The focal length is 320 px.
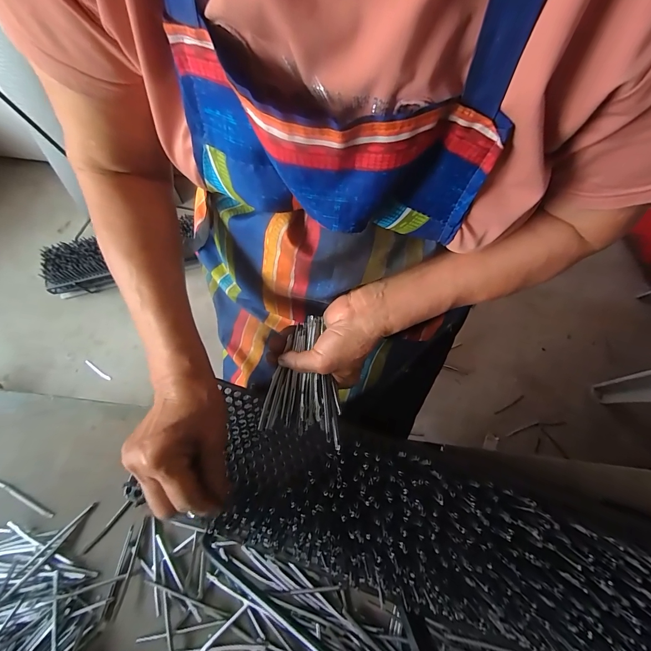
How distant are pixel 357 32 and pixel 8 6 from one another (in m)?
0.210

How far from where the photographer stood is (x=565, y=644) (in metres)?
0.267

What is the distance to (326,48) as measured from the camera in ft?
0.489

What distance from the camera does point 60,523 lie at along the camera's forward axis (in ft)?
1.339

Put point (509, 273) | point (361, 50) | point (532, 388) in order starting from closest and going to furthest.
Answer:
point (361, 50)
point (509, 273)
point (532, 388)

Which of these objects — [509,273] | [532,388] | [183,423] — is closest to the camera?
[183,423]

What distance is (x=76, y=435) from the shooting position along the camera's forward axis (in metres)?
0.440

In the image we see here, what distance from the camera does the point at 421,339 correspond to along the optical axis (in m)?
0.404

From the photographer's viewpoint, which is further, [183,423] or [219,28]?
[183,423]

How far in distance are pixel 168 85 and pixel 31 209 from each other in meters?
1.409

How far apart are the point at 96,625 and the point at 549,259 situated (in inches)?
24.58

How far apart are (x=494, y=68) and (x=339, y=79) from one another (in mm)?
71

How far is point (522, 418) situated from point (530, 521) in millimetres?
726

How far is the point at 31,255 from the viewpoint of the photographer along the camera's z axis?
111.1cm

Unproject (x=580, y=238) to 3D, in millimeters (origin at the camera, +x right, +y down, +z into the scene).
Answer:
(214, -73, 271)

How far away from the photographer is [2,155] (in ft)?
4.310

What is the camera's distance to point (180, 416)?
258 millimetres

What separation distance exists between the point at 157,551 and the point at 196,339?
11.47 inches

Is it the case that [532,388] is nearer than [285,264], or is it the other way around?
[285,264]

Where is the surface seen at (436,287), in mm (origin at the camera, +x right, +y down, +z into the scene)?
(103, -35, 298)

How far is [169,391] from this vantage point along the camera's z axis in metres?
0.279

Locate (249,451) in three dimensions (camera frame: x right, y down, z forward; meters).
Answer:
(-0.080, 0.134, 0.343)

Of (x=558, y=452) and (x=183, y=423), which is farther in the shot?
(x=558, y=452)
